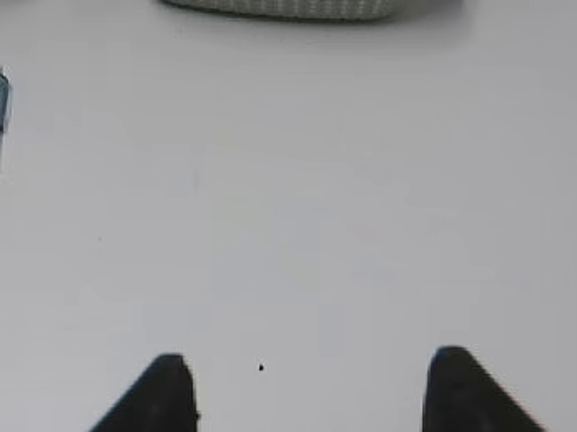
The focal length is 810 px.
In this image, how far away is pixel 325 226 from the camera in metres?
0.411

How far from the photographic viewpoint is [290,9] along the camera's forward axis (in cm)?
50.4

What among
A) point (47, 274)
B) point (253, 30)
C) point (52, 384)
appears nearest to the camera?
point (52, 384)

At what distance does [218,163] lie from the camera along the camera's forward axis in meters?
0.437

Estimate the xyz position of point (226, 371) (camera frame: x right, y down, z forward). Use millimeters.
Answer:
(-27, 69, 360)

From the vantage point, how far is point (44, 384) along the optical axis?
13.97 inches

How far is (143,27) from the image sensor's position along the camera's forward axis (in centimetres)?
50.6

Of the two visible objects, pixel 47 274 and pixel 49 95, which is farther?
pixel 49 95

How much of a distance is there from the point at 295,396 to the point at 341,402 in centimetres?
2.0

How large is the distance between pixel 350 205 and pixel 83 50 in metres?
0.191

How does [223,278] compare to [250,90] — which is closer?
[223,278]

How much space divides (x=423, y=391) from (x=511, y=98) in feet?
0.658

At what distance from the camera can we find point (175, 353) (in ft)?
1.194

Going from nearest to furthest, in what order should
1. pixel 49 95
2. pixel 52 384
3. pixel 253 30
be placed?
pixel 52 384 → pixel 49 95 → pixel 253 30

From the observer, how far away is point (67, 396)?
35.2 centimetres

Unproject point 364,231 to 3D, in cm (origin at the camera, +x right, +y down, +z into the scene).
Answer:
(3.9, 0.8, 40.9)

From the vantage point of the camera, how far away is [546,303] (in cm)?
38.5

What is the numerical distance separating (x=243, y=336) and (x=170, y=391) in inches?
10.67

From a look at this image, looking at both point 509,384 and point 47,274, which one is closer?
point 509,384

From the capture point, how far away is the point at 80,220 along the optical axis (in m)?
0.411

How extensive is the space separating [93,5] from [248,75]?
0.114 meters

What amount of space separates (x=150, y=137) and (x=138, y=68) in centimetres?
5.6

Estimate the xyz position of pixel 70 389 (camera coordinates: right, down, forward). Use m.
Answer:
(-0.093, 0.075, 0.353)
